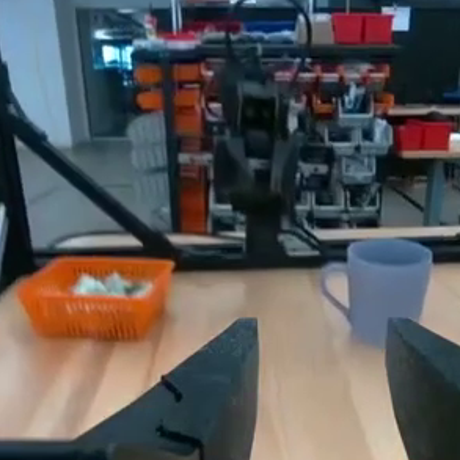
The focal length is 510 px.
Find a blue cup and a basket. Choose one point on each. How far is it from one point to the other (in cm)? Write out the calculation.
Blue cup: pixel (379, 284), depth ≈ 51.0 cm
Basket: pixel (68, 316), depth ≈ 55.3 cm
Offset in the image plane ≈ 33.2 cm
Depth offset = 55.3 - 51.0 = 4.3 cm
Straight-line distance = √(offset in the image plane² + depth offset²) = √(33.2² + 4.3²) = 33.5 cm
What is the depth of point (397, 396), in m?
0.097
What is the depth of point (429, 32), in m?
4.593
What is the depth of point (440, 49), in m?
4.631
